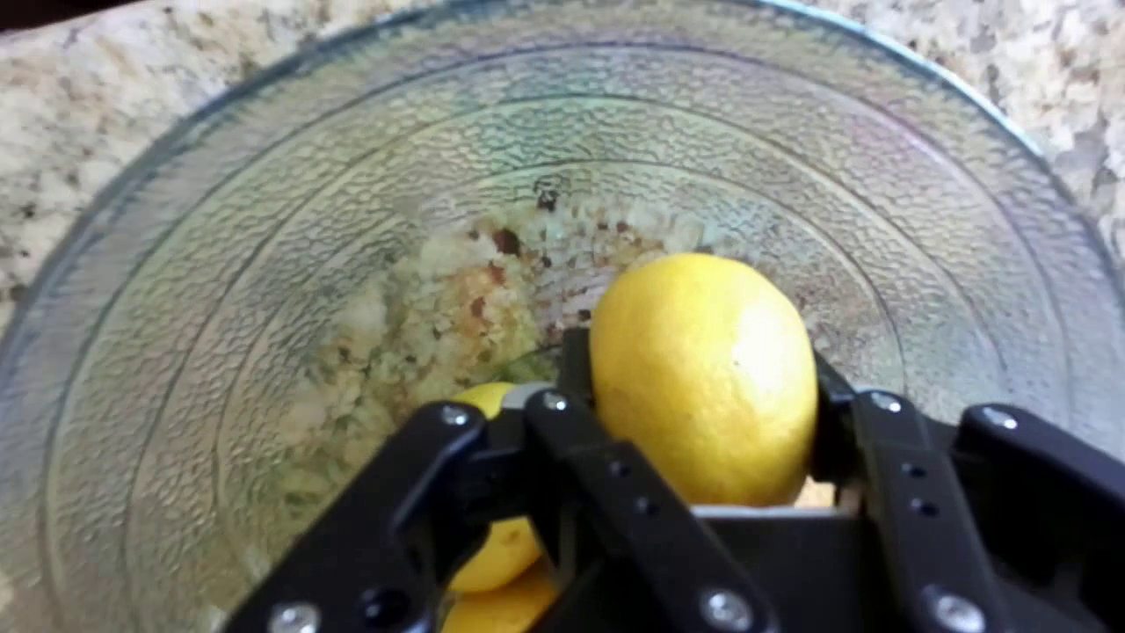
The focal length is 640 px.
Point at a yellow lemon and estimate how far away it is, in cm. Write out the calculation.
Pixel: (703, 378)
Endpoints: (592, 379), (816, 379)
Apparent span = 816 - 592 = 224 px
Physical span ≈ 4.8 cm
Distance from the camera = focal length * physical span / apparent span = 640 * 4.8 / 224 = 13.7 cm
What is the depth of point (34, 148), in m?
0.207
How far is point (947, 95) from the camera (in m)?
0.138
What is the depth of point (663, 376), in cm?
12.9
